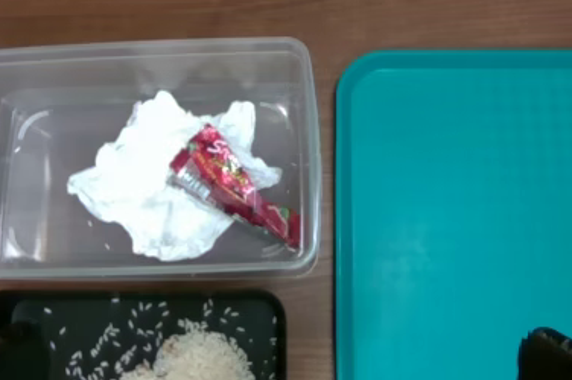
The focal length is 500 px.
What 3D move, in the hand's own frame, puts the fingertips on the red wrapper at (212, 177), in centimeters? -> 6.4 cm to the left; 11.9 cm down; 31.1 cm forward
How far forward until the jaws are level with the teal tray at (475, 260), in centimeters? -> 30.2 cm
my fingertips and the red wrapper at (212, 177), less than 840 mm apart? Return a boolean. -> true
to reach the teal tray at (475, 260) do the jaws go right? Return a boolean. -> true
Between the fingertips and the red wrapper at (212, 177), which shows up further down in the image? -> the fingertips
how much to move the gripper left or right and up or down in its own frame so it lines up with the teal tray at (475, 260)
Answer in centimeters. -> 17.4 cm to the right; 20.1 cm down
